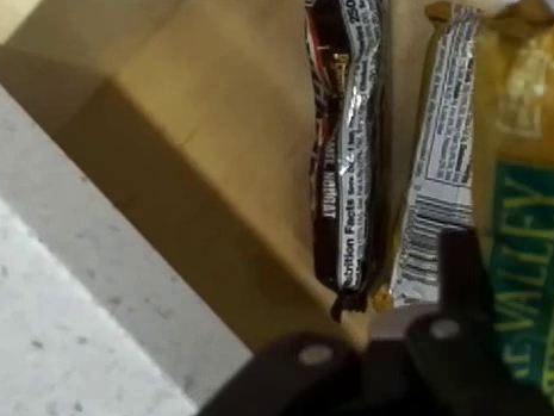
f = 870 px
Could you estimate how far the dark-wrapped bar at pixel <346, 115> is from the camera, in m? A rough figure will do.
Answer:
about 0.30 meters
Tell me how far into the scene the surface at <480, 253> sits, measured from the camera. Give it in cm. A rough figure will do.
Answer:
about 15 centimeters
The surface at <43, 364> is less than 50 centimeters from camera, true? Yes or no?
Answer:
yes
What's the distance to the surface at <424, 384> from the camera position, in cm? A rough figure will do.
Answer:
about 11 centimeters
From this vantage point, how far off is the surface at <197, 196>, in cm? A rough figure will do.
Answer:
about 36 centimeters
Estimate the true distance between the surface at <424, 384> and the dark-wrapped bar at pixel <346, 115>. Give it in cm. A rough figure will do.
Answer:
about 20 centimeters
